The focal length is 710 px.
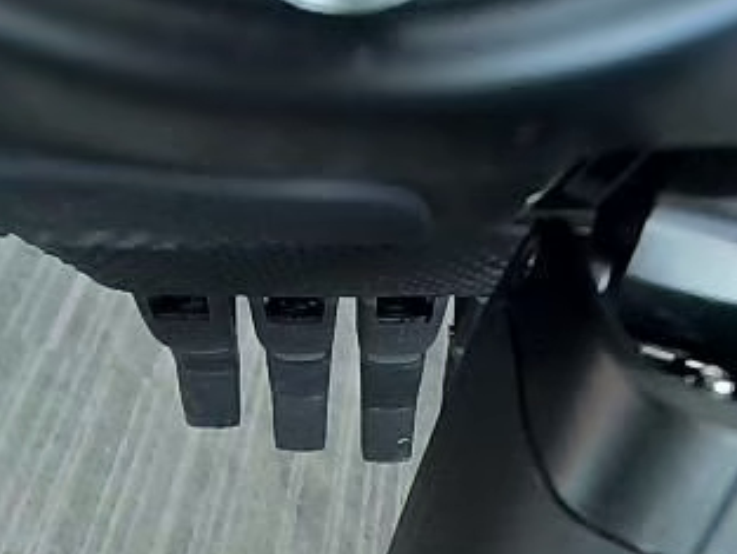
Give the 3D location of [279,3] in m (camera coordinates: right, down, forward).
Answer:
(-0.006, -0.017, 0.050)

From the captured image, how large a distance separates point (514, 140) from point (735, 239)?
2.3 centimetres

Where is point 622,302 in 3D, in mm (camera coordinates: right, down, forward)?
(23, 3, 66)

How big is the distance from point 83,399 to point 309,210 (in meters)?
0.711

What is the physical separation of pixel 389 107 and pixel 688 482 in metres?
0.038

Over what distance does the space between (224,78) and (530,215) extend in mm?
34

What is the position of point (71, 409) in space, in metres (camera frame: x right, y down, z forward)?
(-0.295, 0.131, 0.691)

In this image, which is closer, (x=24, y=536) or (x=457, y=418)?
(x=457, y=418)

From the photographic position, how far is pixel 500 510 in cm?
6.6

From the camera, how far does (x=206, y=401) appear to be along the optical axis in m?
0.158

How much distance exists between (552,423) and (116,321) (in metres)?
0.775

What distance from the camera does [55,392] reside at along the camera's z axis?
2.294 feet

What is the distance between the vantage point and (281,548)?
66.1cm

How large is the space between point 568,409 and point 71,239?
5.2 centimetres

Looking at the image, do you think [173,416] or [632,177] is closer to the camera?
[632,177]

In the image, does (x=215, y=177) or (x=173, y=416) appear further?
(x=173, y=416)

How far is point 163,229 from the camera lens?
7.0 centimetres

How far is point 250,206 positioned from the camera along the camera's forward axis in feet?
0.210

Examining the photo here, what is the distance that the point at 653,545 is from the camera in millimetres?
60

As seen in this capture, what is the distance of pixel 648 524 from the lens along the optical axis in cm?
5.9

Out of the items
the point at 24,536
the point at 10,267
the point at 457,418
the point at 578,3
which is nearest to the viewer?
the point at 578,3

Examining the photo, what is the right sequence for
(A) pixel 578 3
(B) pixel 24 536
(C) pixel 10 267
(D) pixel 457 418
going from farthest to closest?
1. (C) pixel 10 267
2. (B) pixel 24 536
3. (D) pixel 457 418
4. (A) pixel 578 3

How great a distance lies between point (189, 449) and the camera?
703 millimetres
